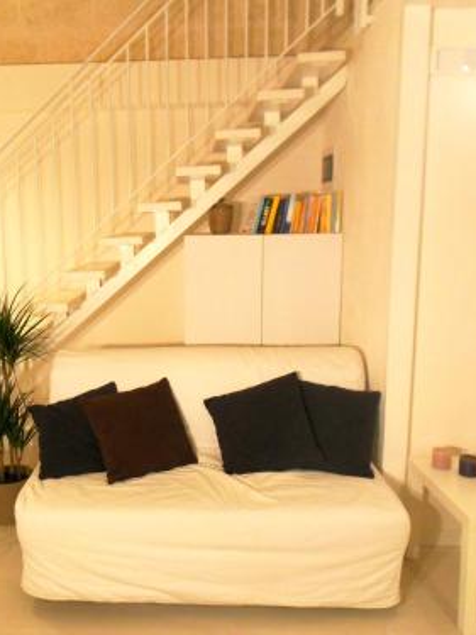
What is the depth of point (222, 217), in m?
3.584
